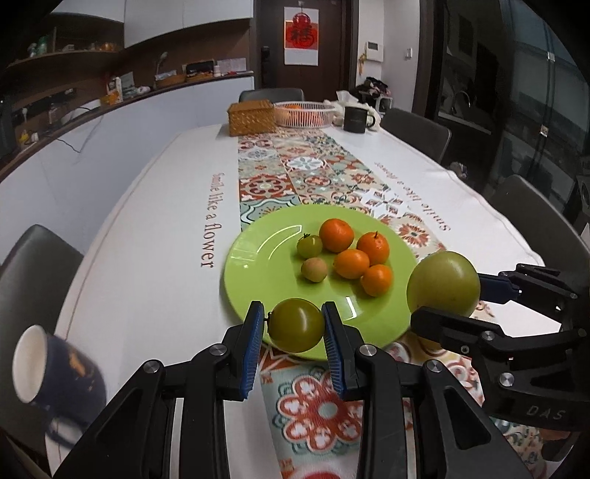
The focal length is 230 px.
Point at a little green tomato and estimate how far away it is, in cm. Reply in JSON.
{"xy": [310, 246], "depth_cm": 25.0}
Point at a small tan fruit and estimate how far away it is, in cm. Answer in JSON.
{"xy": [314, 269], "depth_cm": 23.1}
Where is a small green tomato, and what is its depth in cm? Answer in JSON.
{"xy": [297, 324], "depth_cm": 10.2}
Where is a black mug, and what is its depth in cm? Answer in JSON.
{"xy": [356, 118], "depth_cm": 68.9}
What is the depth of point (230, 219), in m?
0.335
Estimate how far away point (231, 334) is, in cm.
9.2
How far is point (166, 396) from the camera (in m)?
0.058
